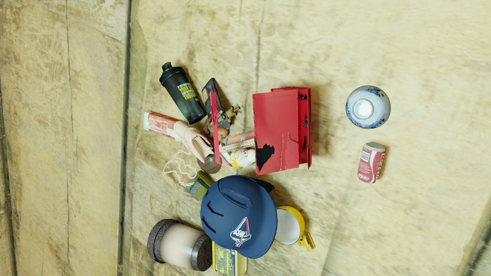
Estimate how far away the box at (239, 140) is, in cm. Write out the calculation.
Edge pixels: (219, 145), (254, 139)
Actual span ≈ 11.5 cm
Span in pixels = √((254 - 219)² + (145 - 139)²) = 36 px
Focal length ≈ 350 px
Depth = focal length × actual span / span in pixels = 350 × 11.5 / 36 = 111.8 cm
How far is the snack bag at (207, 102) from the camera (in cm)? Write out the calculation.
Edge pixels: (207, 81), (217, 118)
Actual span ≈ 12.5 cm
Span in pixels = √((217 - 207)² + (118 - 81)²) = 38 px
Depth = focal length × actual span / span in pixels = 350 × 12.5 / 38 = 115.1 cm
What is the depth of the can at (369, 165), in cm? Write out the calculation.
Edge pixels: (375, 142), (366, 182)
Actual span ≈ 10.5 cm
Span in pixels = √((375 - 366)² + (182 - 142)²) = 41 px
Depth = focal length × actual span / span in pixels = 350 × 10.5 / 41 = 89.6 cm
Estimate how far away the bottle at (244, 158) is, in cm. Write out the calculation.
Edge pixels: (229, 159), (255, 159)
Actual span ≈ 8.5 cm
Span in pixels = 255 - 229 = 26 px
Depth = focal length × actual span / span in pixels = 350 × 8.5 / 26 = 114.4 cm
